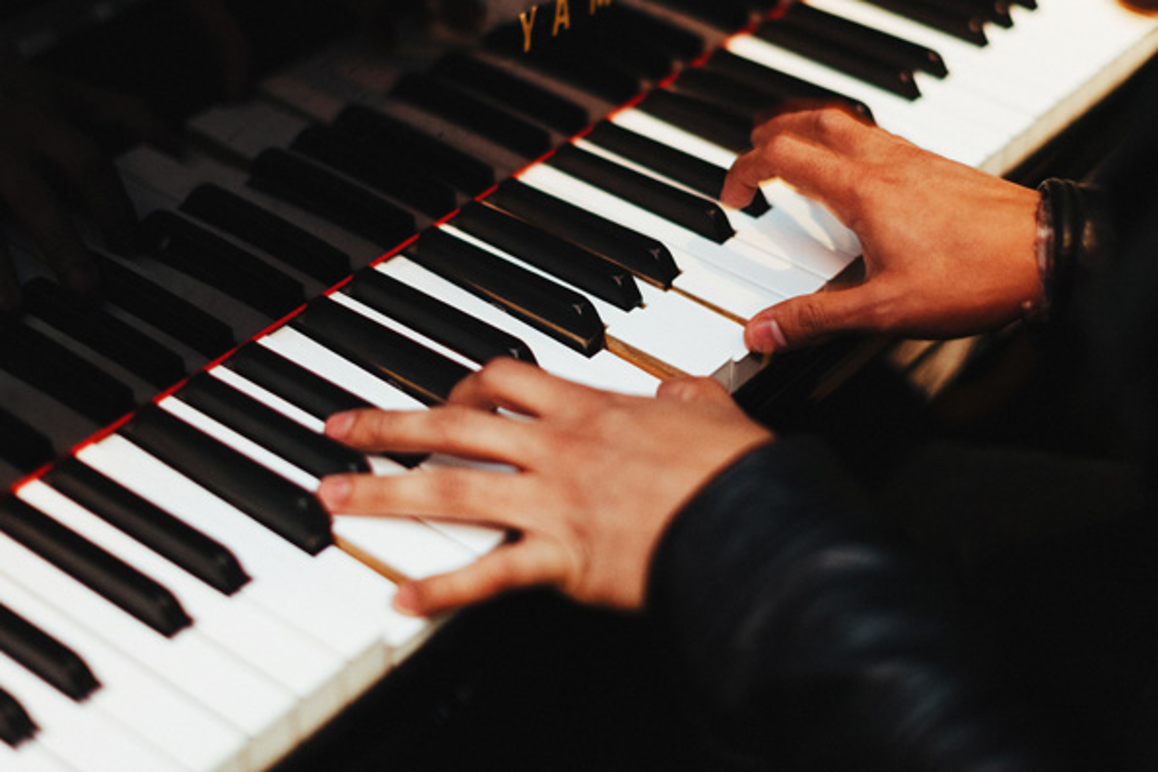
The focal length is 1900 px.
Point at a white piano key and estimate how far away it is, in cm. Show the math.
Pixel: (220, 613)
Edges: (26, 485), (340, 702)
Span in the image = √((340 - 26)² + (702 - 485)²) = 382 px
True span ≈ 13.8 cm
Depth = focal length · true span / span in the image = 1900 · 13.8 / 382 = 68.6 cm
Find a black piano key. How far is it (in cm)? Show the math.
Pixel: (234, 479)
Edges: (133, 419), (331, 537)
Span in the image = √((331 - 133)² + (537 - 419)²) = 230 px
True span ≈ 8.8 cm
Depth = focal length · true span / span in the image = 1900 · 8.8 / 230 = 72.7 cm
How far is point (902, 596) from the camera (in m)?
0.656
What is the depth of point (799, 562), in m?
0.657
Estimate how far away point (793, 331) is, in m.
0.810
